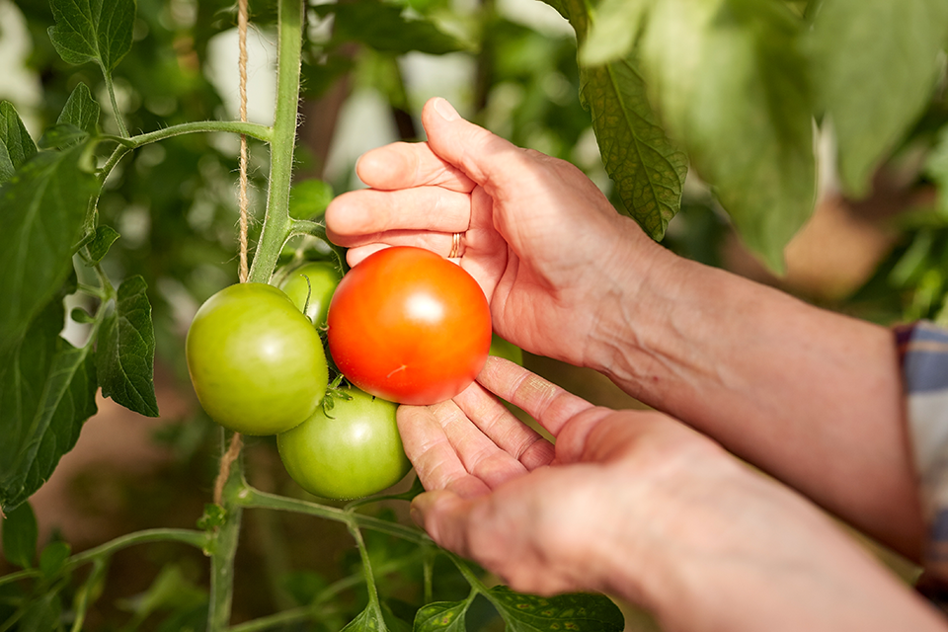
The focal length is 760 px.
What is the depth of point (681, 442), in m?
0.332
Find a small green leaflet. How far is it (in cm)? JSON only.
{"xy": [128, 351], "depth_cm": 34.7}
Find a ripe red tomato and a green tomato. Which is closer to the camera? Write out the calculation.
Ripe red tomato: pixel (409, 327), depth: about 36.9 cm
Green tomato: pixel (255, 360), depth: about 32.7 cm
Comparison: 32.7 < 36.9
Closer: green tomato
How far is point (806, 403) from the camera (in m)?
0.372
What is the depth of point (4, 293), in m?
0.277
